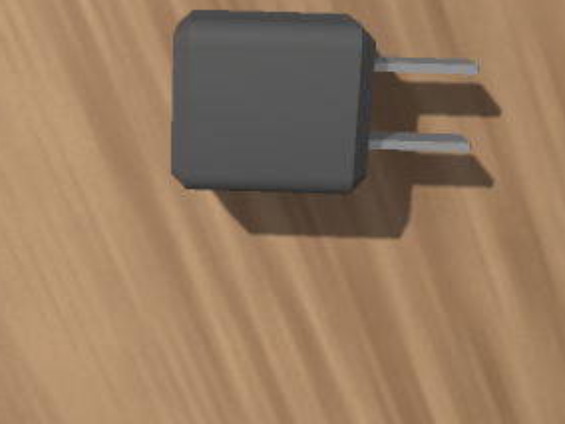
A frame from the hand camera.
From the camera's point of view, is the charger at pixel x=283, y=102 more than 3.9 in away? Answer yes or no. yes
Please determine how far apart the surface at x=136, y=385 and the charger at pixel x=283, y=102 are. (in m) 0.068 m
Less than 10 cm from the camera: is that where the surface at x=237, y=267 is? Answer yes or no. no
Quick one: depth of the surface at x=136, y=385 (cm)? 18.0 cm
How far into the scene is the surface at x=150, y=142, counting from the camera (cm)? 16.5 cm
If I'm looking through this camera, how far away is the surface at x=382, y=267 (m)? 0.175 m
